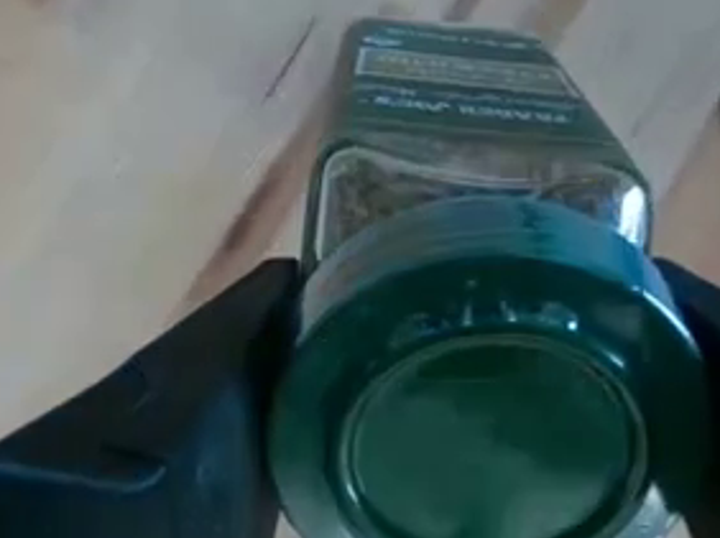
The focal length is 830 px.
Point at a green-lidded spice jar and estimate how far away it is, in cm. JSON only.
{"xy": [488, 419], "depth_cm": 7.7}
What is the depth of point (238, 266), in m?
0.20
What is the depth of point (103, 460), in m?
0.06
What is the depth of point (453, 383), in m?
0.07
